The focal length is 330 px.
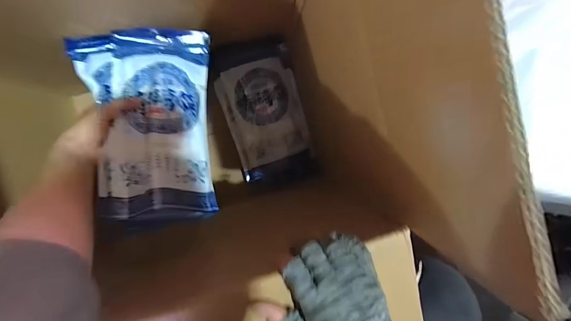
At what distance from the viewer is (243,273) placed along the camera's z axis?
572 millimetres

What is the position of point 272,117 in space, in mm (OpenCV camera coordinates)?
(-30, -100, 761)

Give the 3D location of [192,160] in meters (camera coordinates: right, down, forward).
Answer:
(-0.134, 0.000, 0.469)

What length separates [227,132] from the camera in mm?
791

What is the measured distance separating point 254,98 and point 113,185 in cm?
39.3

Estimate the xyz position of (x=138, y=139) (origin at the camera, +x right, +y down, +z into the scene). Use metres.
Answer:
(-0.206, -0.030, 0.457)

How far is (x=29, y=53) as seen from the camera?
571mm

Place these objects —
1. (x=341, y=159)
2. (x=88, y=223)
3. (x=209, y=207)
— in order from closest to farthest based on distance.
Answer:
(x=88, y=223)
(x=209, y=207)
(x=341, y=159)

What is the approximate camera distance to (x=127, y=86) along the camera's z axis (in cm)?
49.1

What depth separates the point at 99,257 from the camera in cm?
45.8

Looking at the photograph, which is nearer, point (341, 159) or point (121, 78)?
point (121, 78)

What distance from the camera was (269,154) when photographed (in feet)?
2.495

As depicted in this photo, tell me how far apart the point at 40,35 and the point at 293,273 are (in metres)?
0.608

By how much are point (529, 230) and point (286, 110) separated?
25.61 inches

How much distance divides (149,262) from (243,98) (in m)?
0.400

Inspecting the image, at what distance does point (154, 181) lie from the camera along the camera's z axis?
0.428 meters

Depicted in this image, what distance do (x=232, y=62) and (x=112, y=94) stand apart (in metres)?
0.329

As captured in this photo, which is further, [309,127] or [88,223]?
[309,127]

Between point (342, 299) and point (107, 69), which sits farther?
point (107, 69)

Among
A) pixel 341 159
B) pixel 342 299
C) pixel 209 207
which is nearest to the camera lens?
pixel 342 299

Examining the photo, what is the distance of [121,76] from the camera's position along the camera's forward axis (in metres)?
0.495

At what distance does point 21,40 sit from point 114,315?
480 millimetres

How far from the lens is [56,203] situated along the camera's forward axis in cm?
32.8
